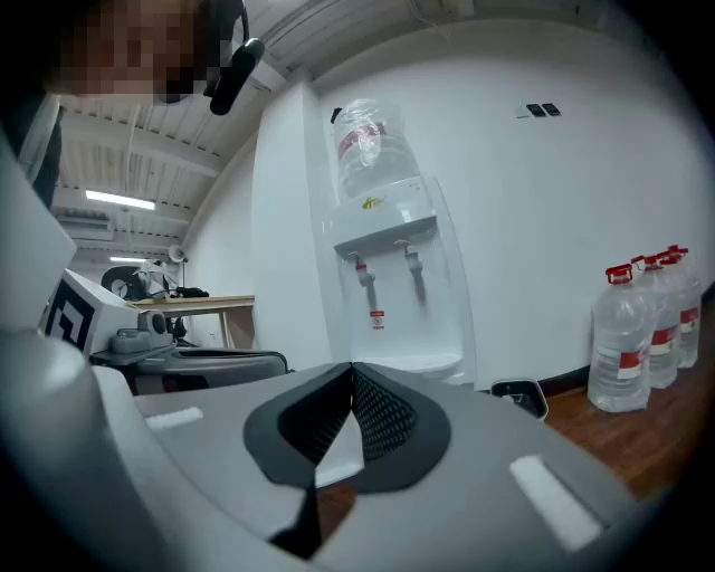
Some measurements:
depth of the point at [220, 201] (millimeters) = 1812
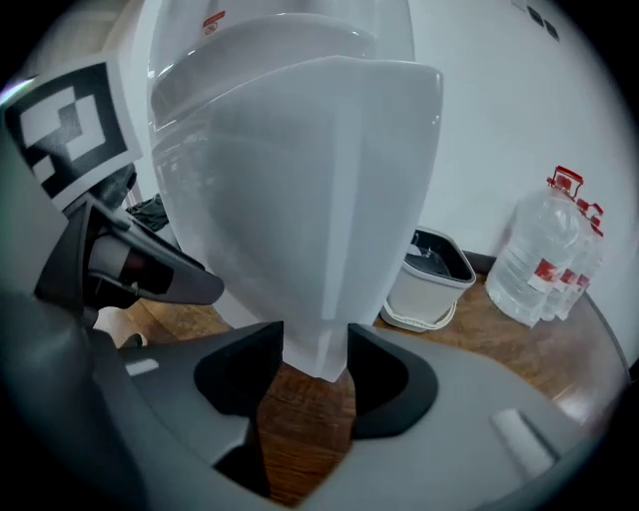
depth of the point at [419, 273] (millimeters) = 219
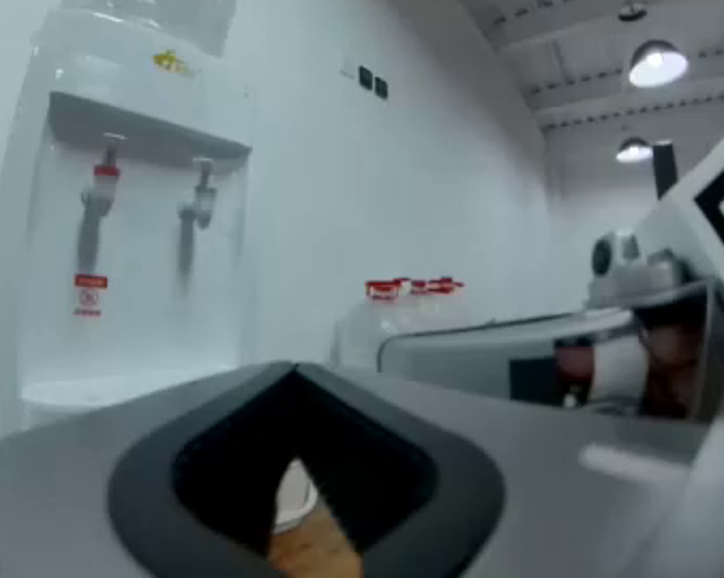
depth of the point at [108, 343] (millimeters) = 275
